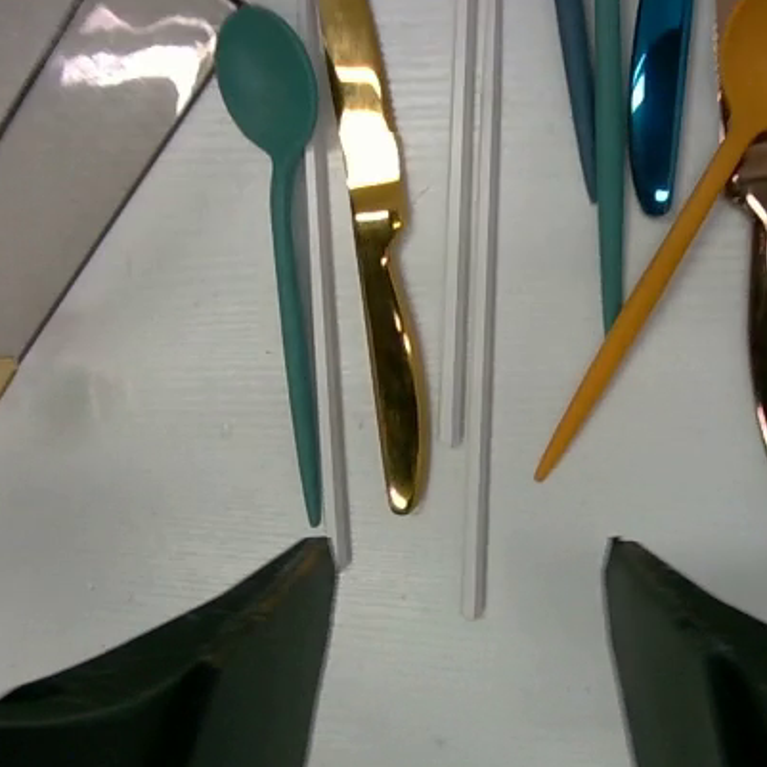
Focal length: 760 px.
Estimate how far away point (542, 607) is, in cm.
27.6
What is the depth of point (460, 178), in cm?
24.5
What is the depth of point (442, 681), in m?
0.290
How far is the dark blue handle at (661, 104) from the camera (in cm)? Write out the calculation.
Actual span ≈ 1.6 cm
Endpoints: (629, 101), (682, 106)
Apparent span = sqrt((682 - 629)^2 + (106 - 101)^2) = 53 px
Distance from the camera = focal length * actual span / apparent span = 760 * 1.6 / 53 = 22.9 cm
